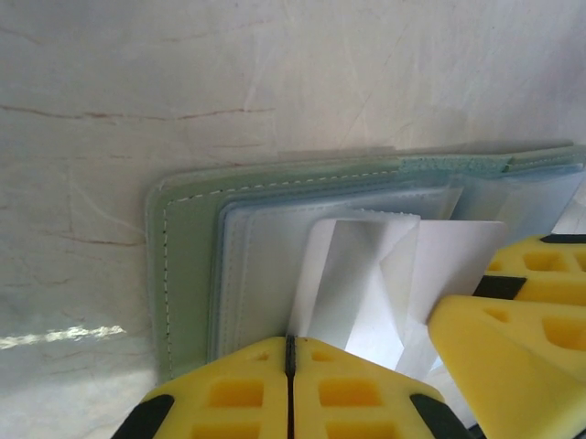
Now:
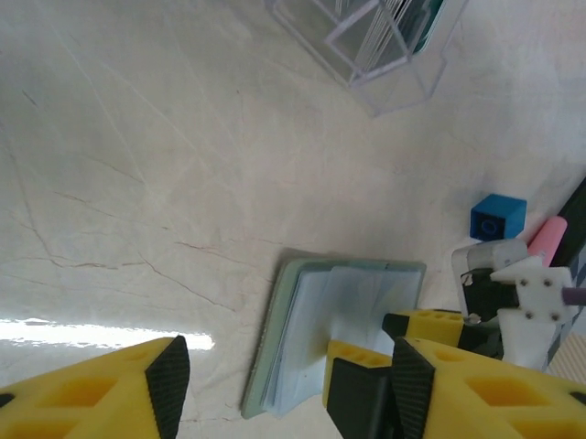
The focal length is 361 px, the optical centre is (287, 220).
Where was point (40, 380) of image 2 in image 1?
on the gripper
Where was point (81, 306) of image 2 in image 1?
out of view
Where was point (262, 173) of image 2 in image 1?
out of view
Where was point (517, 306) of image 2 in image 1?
moved
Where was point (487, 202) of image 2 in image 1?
out of view
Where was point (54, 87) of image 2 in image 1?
out of view
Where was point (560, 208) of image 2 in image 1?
out of view
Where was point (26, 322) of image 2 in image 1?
out of view
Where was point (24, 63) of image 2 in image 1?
out of view
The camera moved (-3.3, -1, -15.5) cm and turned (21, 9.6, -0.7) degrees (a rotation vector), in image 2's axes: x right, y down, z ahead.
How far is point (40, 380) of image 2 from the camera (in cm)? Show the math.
Match in image 1: it moves with the camera, so can't triangulate
Depth by eye ≈ 6.7 cm
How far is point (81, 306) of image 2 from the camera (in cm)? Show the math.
Match in image 1: out of view, so can't triangulate
Depth by eye ≈ 14.8 cm
